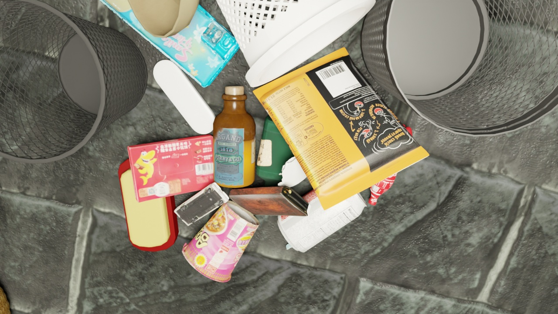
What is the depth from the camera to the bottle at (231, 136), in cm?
63.6
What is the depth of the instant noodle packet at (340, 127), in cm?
57.3
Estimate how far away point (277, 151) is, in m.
0.62
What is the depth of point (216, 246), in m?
0.63
